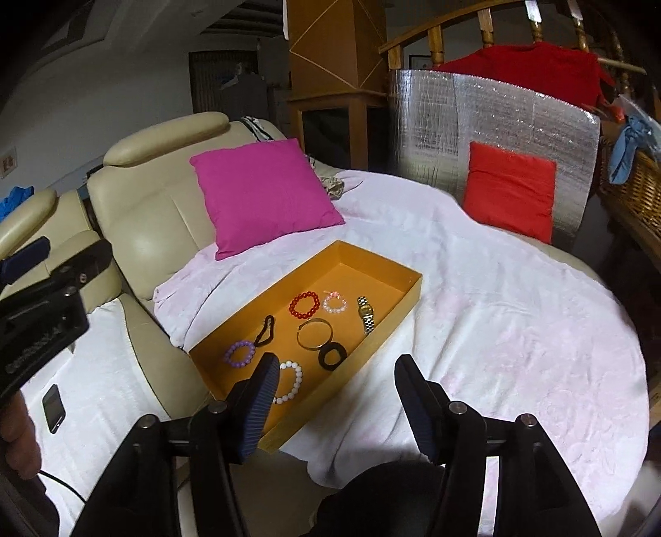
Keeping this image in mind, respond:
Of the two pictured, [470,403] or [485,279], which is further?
[485,279]

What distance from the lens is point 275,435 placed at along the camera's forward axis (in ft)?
0.881

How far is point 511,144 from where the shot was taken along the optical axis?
2.509ft

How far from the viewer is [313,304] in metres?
0.473

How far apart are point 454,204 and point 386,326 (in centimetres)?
63.5

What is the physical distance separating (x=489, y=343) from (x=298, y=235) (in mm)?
562

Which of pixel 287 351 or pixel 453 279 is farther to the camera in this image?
pixel 453 279

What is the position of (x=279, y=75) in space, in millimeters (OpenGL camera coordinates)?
(-1043, 4087, -3441)

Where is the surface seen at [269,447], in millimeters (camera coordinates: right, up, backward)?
(-82, -198, -270)

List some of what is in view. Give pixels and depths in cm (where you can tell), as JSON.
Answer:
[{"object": "magenta cushion", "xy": [264, 194], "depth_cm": 66.7}, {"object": "wristwatch", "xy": [366, 314], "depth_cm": 42.7}, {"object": "red cushion", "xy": [510, 190], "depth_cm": 76.7}, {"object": "pink-white bracelet", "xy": [333, 304]}, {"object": "pale pink cloth", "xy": [516, 314], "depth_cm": 40.4}, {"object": "black ring", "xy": [332, 356]}]

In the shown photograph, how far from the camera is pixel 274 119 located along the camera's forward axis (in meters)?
3.818

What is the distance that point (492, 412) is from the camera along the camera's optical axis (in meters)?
0.277

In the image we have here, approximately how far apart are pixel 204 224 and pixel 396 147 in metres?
0.972

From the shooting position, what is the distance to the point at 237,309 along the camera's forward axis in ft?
1.633

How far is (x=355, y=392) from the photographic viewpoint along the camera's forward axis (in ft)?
1.121

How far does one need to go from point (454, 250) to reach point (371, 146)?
2.443 ft

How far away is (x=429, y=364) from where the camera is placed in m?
0.356

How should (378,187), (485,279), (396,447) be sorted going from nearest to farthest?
(396,447) < (485,279) < (378,187)
